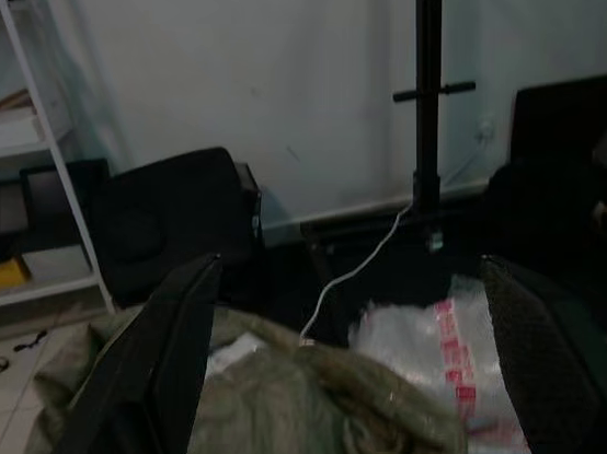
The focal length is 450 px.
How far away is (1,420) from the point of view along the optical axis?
1128 mm

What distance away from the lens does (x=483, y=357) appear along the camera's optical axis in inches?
32.73

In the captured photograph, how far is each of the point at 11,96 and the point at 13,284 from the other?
0.541m

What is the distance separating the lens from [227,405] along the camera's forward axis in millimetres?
555

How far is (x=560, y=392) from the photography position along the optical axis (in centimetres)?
7.6

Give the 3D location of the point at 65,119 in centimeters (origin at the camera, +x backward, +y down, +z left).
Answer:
(-129.9, -31.9, 70.7)

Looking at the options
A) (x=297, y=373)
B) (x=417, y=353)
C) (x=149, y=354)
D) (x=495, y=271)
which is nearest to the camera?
(x=149, y=354)

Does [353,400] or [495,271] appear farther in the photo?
[353,400]

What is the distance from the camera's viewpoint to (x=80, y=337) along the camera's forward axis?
24.20 inches

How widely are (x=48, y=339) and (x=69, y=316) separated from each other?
105 millimetres

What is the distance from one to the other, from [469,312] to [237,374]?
0.557 m

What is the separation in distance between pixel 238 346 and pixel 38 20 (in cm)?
115.3

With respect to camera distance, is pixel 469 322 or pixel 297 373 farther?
pixel 469 322

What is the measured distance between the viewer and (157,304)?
8.5 centimetres

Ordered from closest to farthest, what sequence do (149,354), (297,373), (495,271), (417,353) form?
1. (149,354)
2. (495,271)
3. (297,373)
4. (417,353)

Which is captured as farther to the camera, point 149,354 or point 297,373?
point 297,373

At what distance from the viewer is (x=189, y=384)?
8.6cm

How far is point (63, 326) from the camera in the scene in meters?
1.422

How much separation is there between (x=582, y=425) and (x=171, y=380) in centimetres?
6.7

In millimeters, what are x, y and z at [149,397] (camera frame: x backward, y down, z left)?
(-68, 26, 23)

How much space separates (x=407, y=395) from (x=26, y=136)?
1.074m

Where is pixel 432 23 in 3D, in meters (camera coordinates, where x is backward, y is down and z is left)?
(-1.238, -0.579, -0.366)

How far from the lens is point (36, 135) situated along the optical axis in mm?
1112
